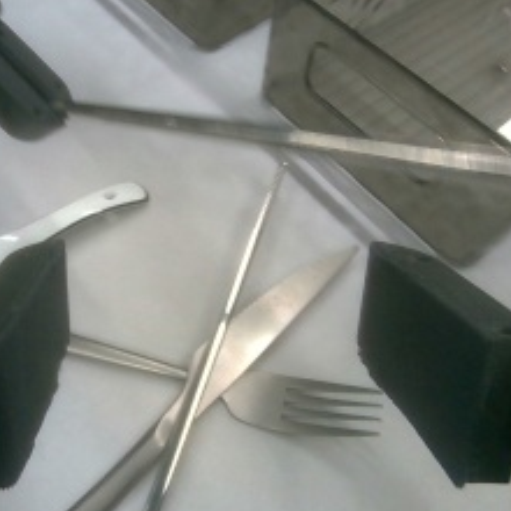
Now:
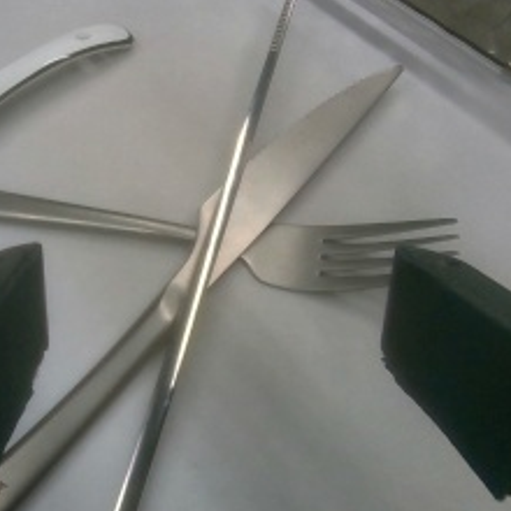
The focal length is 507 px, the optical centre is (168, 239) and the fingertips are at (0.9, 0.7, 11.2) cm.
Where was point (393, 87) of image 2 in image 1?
[351, 262]
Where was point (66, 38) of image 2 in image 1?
[97, 195]
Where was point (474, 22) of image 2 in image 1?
[416, 213]
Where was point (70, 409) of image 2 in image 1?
out of view
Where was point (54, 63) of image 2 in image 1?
[87, 219]
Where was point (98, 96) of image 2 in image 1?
[118, 245]
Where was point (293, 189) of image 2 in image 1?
[267, 342]
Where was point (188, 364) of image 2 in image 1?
[174, 482]
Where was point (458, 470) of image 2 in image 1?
out of view
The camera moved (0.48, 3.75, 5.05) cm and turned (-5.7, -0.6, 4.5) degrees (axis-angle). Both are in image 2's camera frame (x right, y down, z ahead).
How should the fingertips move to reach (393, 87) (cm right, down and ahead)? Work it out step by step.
In image 1: (351, 262)
Lens distortion: small
With the camera's turn undone = (351, 262) rotated by (5.7, 0.6, -4.5) degrees = (357, 197)
Disparity in y = 197 − 87 = 110 px
Pixels from centre = 197 − 239 = -42 px
Depth = (focal length × move down − pixels from centre × move ahead) ÷ disparity = (507 × 3.75 − (-42) × 5.05) ÷ 110 = (1901.25 − (-212.1)) ÷ 110 = 2113.35 ÷ 110 = 19.2 cm
Right of the camera = (x − centre x) × depth ÷ focal length = (393 − 168) × 19.2 ÷ 507 = 8.5 cm
Down from the camera = (y − centre y) × depth ÷ focal length = (87 − 239) × 19.2 ÷ 507 = -5.8 cm
Offset = (right, down, depth) − fingertips = (8.5, -5.8, 19.2) − (0.9, 0.7, 11.2) = (7.6, -6.5, 8.0) cm
If I closed now, would that point be between the fingertips? no
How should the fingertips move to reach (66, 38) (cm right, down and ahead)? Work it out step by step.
In image 1: (97, 195)
Lens distortion: small
With the camera's turn undone = (97, 195) rotated by (5.7, 0.6, -4.5) degrees = (96, 149)
Disparity in y = 149 − 38 = 111 px
Pixels from centre = 149 − 239 = -90 px
Depth = (focal length × move down − pixels from centre × move ahead) ÷ disparity = (507 × 3.75 − (-90) × 5.05) ÷ 111 = (1901.25 − (-454.5)) ÷ 111 = 2355.75 ÷ 111 = 21.2 cm
Right of the camera = (x − centre x) × depth ÷ focal length = (66 − 168) × 21.2 ÷ 507 = -4.3 cm
Down from the camera = (y − centre y) × depth ÷ focal length = (38 − 239) × 21.2 ÷ 507 = -8.4 cm
Offset = (right, down, depth) − fingertips = (-4.3, -8.4, 21.2) − (0.9, 0.7, 11.2) = (-5.2, -9.1, 10.0) cm
If I closed now, would that point be between the fingertips? no
